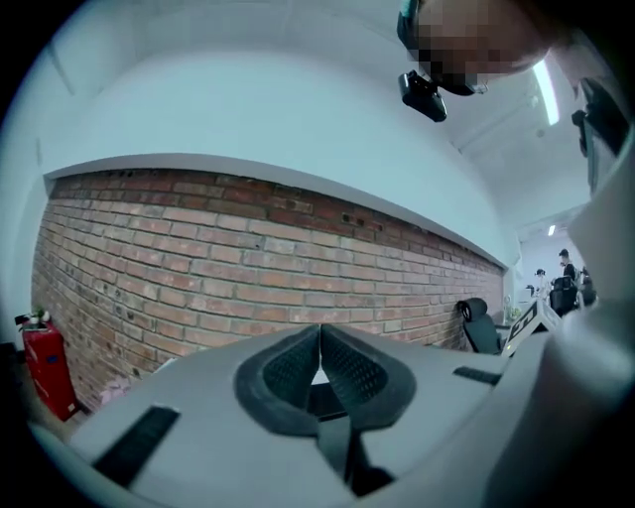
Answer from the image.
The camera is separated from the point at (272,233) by 52.3 centimeters.
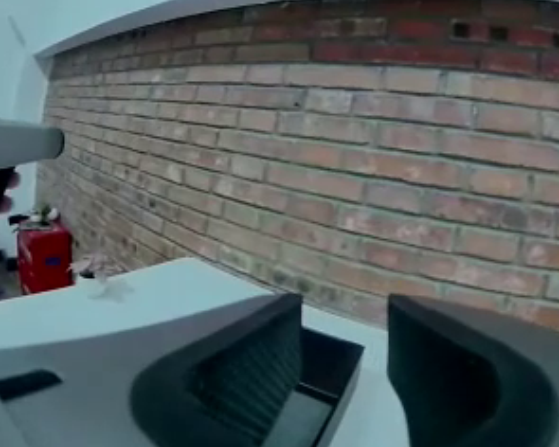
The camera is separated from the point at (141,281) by 64.0 centimeters.
